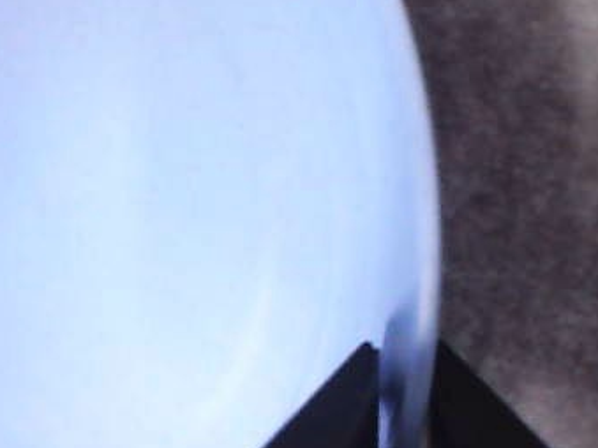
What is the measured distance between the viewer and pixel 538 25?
116mm

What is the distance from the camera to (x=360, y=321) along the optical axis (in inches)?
5.14

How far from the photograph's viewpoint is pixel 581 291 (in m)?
0.12

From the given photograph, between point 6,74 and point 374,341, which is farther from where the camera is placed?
point 6,74

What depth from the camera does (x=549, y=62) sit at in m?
0.12

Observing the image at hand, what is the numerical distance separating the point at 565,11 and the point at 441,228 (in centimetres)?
4.0

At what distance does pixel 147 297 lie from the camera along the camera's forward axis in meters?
0.16

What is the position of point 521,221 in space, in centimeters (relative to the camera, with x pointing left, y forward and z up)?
(-3.5, 12.2, 0.0)

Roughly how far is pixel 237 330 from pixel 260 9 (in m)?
0.06

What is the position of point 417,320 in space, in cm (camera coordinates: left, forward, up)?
(-1.8, 12.2, -1.5)

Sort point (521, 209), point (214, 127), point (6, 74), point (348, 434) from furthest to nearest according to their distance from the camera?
1. point (6, 74)
2. point (214, 127)
3. point (521, 209)
4. point (348, 434)

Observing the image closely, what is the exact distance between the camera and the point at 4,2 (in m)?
0.17

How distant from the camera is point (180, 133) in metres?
0.15

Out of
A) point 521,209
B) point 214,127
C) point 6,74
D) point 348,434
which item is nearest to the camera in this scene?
point 348,434

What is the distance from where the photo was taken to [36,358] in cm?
17.5

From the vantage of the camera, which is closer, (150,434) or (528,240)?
(528,240)

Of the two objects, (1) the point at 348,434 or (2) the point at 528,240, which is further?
(2) the point at 528,240

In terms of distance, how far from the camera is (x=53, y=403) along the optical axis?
173mm

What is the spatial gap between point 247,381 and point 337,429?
54mm

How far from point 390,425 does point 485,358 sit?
27mm

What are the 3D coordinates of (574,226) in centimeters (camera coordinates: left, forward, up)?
(-4.2, 11.7, -0.1)
